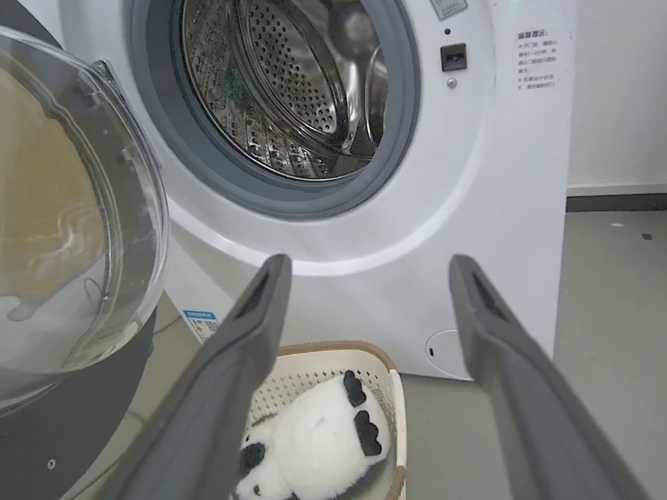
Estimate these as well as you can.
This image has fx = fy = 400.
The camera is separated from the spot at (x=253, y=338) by 3.3in.
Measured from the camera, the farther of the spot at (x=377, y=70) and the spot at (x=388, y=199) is the spot at (x=377, y=70).
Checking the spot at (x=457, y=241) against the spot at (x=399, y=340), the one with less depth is the spot at (x=457, y=241).
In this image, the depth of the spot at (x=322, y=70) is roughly 30.2in.
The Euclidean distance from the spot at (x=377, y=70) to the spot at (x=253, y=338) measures 29.1in.
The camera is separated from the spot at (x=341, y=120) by 32.5in.
